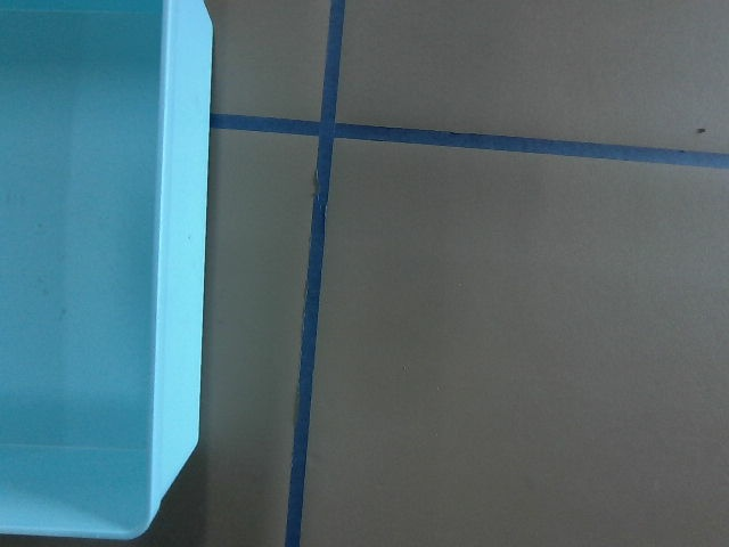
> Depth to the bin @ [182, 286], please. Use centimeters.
31.0 cm
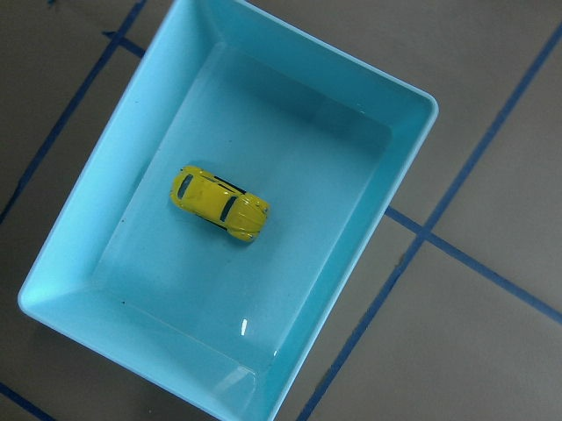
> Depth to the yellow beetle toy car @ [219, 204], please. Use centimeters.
41.1 cm
